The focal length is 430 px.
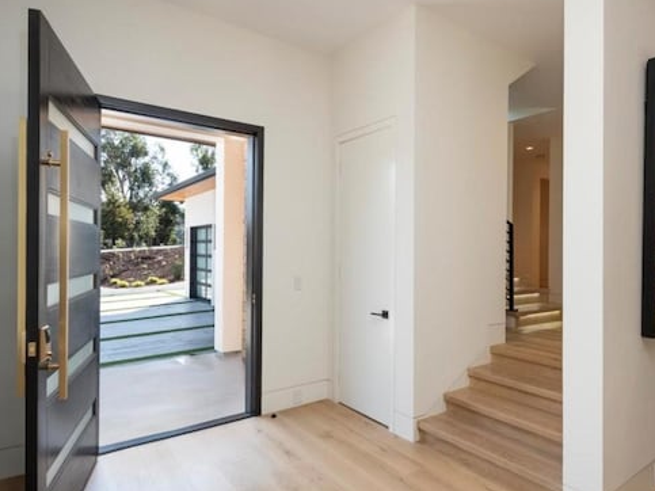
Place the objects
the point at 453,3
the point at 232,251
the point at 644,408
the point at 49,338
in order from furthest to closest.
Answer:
1. the point at 232,251
2. the point at 453,3
3. the point at 644,408
4. the point at 49,338

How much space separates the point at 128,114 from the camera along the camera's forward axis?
10.2ft

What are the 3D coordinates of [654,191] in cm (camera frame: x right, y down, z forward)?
(180, -30, 229)

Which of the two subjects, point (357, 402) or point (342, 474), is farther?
point (357, 402)

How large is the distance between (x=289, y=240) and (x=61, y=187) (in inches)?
80.3

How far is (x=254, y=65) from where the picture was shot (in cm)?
361

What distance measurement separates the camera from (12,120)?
2.63m

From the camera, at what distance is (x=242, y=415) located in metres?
3.63

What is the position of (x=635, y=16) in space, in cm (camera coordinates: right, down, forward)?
(169, -125, 226)

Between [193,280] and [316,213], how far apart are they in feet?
28.0

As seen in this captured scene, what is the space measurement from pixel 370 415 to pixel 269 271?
1.45 metres

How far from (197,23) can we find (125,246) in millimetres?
12447

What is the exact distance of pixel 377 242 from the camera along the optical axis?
3514 mm

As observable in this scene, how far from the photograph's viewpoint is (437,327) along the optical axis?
10.8 feet

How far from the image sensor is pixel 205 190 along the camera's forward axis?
1011cm

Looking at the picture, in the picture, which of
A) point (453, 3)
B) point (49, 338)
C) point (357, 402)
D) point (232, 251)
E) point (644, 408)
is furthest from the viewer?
point (232, 251)

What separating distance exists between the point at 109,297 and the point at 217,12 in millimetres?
10474

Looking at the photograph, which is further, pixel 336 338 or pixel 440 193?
pixel 336 338

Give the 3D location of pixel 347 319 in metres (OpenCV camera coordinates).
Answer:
(0.19, 0.65, 3.86)

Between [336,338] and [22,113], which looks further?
[336,338]

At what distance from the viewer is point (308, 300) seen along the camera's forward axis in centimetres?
393

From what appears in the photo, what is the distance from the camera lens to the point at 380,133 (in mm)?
3470

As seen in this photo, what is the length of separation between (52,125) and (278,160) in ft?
6.32
